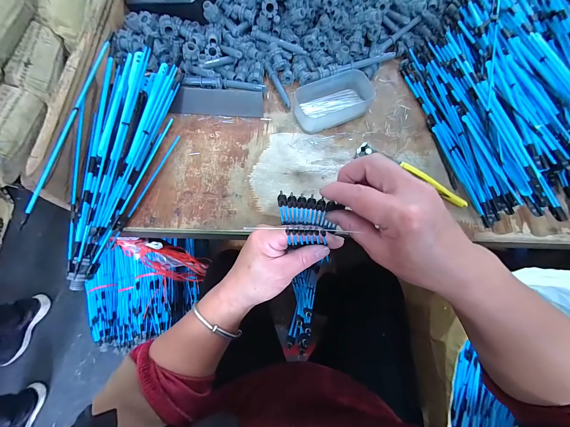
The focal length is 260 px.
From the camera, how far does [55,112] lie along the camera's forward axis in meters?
0.30

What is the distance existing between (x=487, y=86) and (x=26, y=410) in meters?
1.47

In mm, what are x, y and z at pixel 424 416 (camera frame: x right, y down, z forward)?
(241, 350, 452)

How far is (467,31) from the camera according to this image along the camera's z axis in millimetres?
395

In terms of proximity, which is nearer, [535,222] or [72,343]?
[535,222]

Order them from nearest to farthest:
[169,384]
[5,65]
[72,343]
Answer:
[169,384] → [72,343] → [5,65]

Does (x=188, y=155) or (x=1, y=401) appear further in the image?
(x=1, y=401)

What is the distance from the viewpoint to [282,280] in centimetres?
25.0

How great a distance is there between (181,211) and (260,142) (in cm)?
15.4

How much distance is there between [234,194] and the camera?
0.37m

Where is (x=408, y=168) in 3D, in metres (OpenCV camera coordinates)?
(0.176, -0.065, 0.374)

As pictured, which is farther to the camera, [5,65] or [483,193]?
[5,65]

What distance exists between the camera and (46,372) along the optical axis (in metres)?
1.01

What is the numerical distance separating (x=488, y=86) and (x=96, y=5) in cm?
54.8

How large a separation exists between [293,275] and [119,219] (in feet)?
0.79

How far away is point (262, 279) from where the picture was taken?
248 mm

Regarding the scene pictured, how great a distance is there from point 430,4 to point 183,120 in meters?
0.46

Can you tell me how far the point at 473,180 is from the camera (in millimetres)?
369

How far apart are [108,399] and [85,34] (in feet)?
1.41

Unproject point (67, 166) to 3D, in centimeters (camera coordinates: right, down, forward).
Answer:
(-26.0, -5.7, 31.3)

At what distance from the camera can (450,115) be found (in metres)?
0.40

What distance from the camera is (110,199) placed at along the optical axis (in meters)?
0.32

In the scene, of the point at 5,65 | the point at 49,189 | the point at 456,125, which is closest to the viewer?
the point at 49,189
